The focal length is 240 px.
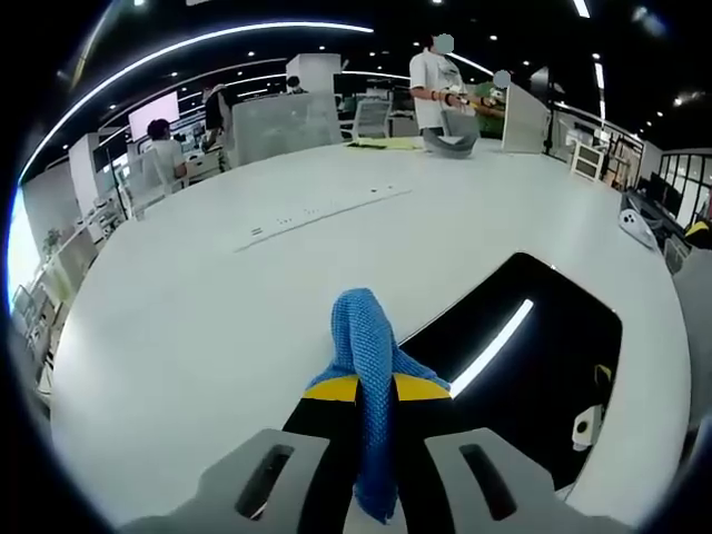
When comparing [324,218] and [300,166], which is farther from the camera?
[300,166]

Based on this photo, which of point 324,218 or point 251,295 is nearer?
point 251,295

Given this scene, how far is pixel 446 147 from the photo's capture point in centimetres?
60.6

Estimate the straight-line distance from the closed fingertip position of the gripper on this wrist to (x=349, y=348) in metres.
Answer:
0.014

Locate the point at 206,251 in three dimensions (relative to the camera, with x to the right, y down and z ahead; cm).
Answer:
(-21.7, -2.7, 25.7)

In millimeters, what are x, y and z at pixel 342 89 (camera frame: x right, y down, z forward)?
(-451, -2993, 2972)

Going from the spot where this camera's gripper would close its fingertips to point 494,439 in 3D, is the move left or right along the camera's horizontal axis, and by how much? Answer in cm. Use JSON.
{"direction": "right", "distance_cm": 4.1}

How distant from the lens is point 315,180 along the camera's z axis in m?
0.443

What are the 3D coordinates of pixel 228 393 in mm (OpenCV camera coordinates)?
(-95, 82, 122)

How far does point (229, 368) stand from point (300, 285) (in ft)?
0.317

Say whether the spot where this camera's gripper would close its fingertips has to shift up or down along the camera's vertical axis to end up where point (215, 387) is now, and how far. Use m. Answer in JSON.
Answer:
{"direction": "down", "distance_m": 0.030}

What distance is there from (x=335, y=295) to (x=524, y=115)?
1318 mm

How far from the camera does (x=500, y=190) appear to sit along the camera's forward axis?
404 millimetres

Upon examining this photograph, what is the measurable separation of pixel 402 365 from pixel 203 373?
0.145 meters

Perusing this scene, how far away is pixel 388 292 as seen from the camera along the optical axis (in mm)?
195

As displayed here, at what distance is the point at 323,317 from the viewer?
17.5cm

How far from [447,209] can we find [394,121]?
4.783 metres

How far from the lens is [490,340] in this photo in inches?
5.70

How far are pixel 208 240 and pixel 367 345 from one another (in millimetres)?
299

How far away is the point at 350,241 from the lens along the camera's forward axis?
256mm

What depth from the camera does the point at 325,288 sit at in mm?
200

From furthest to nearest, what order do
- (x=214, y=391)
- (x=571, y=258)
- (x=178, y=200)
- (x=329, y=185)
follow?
(x=178, y=200), (x=329, y=185), (x=571, y=258), (x=214, y=391)

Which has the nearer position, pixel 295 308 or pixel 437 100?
pixel 295 308

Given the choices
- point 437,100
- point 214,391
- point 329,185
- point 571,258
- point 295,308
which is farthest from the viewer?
point 437,100

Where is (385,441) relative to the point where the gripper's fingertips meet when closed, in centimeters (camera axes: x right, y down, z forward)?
(0.9, 1.8, -4.7)

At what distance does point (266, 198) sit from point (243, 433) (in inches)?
15.10

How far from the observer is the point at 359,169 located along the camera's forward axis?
493mm
